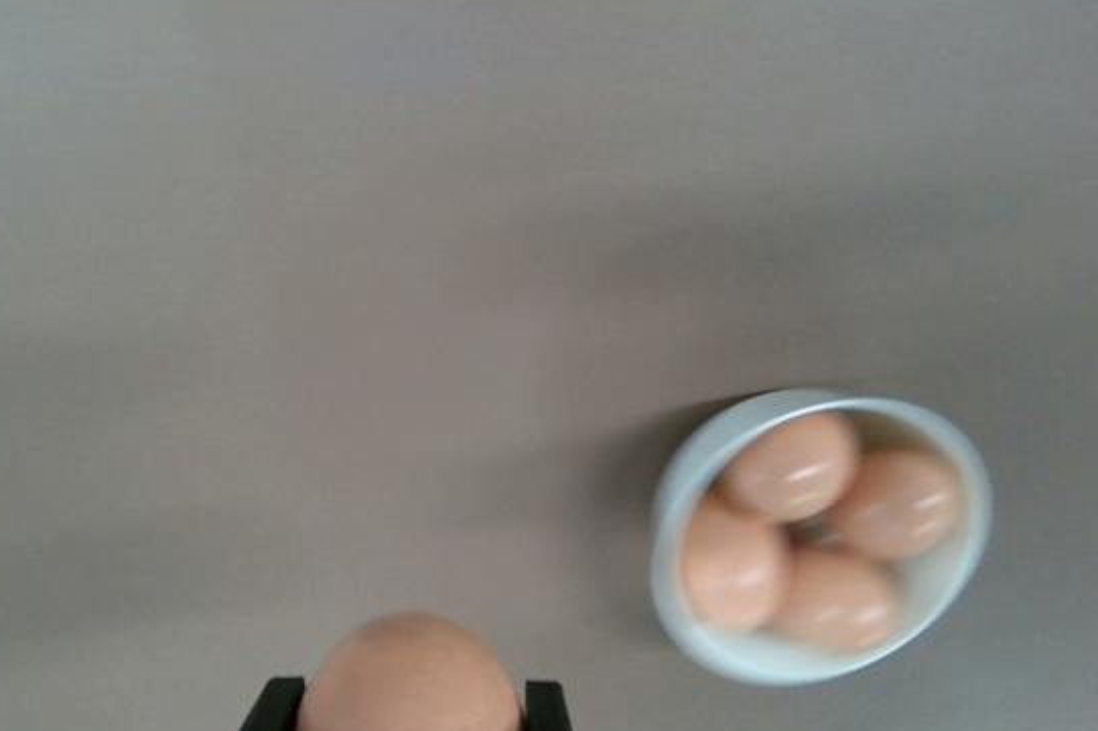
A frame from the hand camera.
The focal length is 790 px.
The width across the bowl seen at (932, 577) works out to 12.3 centimetres.
